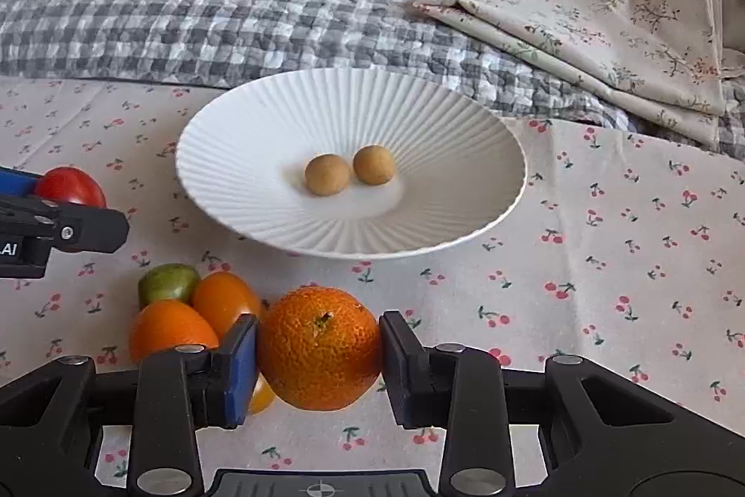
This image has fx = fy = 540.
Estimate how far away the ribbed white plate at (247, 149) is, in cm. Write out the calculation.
Real size ≈ 20.9 cm
Edges: (176, 163), (524, 163)
Size in the image = 524 - 176 = 348 px
Depth = focal length × real size / size in the image = 540 × 20.9 / 348 = 32.4 cm
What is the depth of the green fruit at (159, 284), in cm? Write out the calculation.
Real size ≈ 3.1 cm
Edges: (138, 286), (199, 281)
Size in the image = √((199 - 138)² + (286 - 281)²) = 61 px
Depth = focal length × real size / size in the image = 540 × 3.1 / 61 = 27.4 cm
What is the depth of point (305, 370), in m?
0.119
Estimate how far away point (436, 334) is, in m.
0.257
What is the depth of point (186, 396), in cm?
7.8
